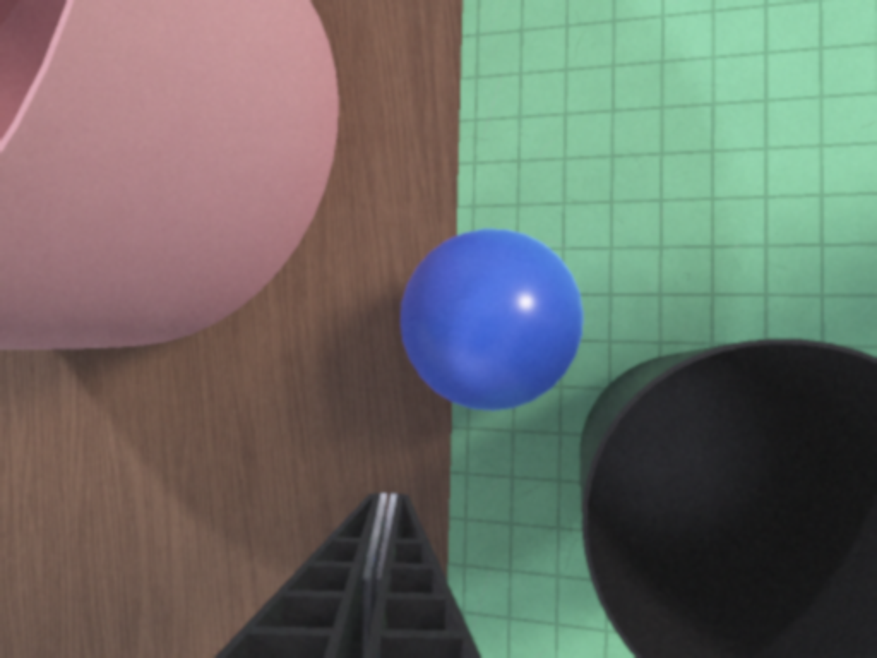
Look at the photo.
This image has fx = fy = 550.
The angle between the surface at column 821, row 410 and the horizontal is 88 degrees.
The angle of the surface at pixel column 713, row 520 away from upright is 90 degrees.
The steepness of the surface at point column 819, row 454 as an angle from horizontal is 88 degrees.
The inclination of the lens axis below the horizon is 77 degrees.
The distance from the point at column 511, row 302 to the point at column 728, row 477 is 12.4 cm.
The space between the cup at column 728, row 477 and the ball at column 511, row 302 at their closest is 1.7 cm.
